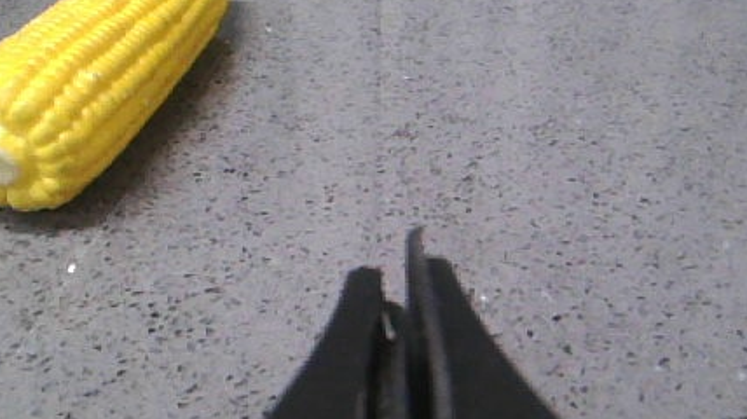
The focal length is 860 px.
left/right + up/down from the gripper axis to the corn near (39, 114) Left 10.2cm / down 2.0cm.
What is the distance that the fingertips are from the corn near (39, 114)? 16.6cm.
